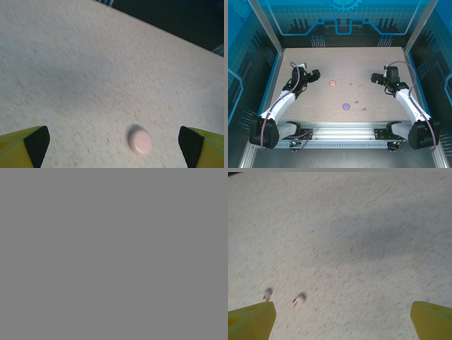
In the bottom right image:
Prompt: Distance the end effector must still advance to draw level with the beige earbuds @ (267, 293), in centimetres? Digits only.
Response: 15.5

Prompt: how far sideways is the beige earbuds @ (267, 293) from the tool tip
[centimetres] Digits only. Positive means right.
Response: -15.6

